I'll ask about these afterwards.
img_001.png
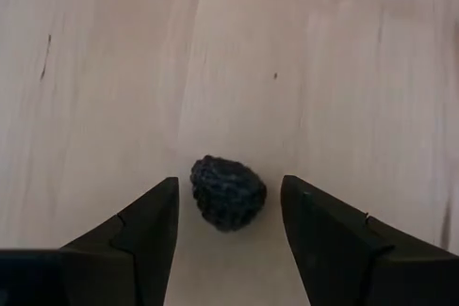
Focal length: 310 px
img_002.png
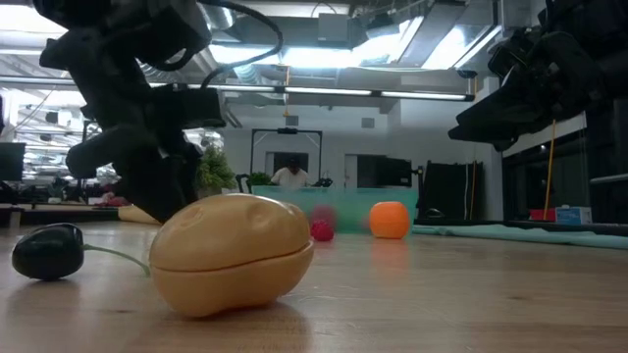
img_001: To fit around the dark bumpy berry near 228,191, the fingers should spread 3 centimeters.
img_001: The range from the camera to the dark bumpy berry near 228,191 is 10 centimeters.
